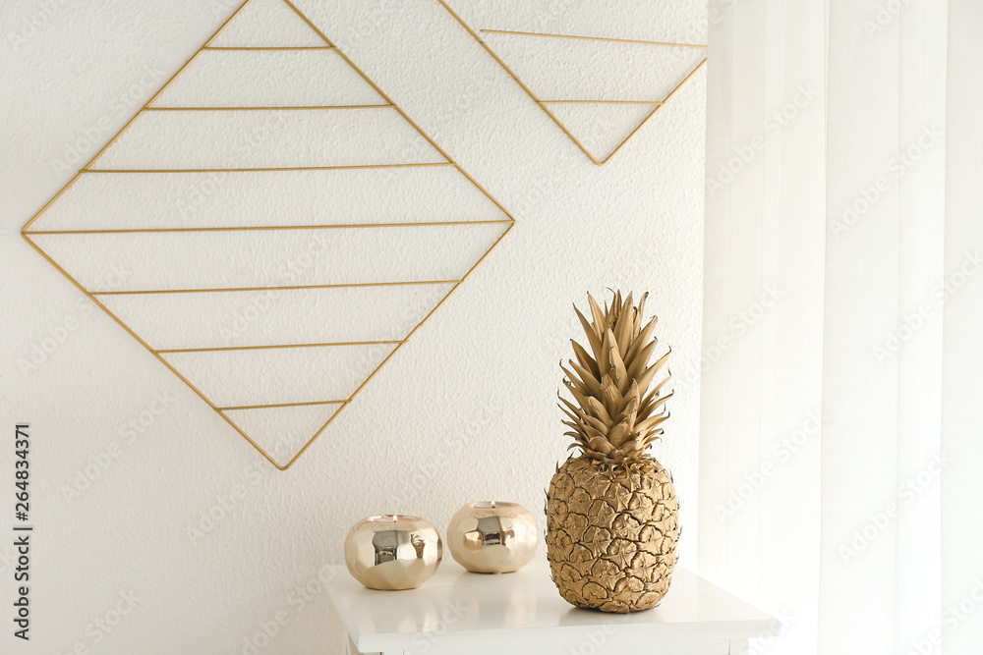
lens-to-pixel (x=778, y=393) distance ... 1.34 m
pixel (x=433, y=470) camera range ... 1.49 m
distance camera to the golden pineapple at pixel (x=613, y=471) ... 1.26 m
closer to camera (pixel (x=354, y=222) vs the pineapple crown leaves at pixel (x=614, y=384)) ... The pineapple crown leaves at pixel (x=614, y=384)
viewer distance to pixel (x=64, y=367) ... 1.42 m
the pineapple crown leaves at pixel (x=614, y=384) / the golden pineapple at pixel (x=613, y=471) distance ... 0.08 m
